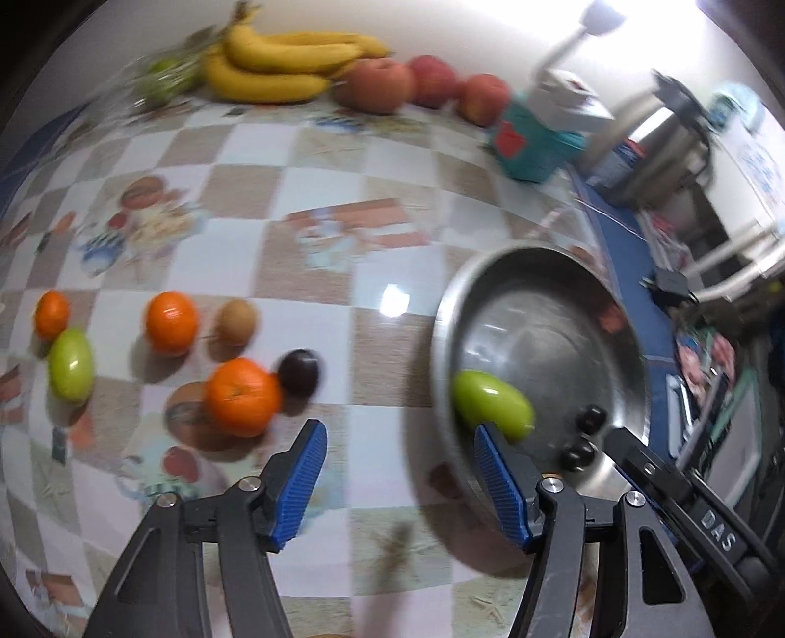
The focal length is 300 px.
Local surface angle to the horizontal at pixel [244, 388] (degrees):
18
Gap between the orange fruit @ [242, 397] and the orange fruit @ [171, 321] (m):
0.025
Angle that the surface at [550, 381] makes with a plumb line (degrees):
90
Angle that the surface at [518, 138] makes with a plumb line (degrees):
3
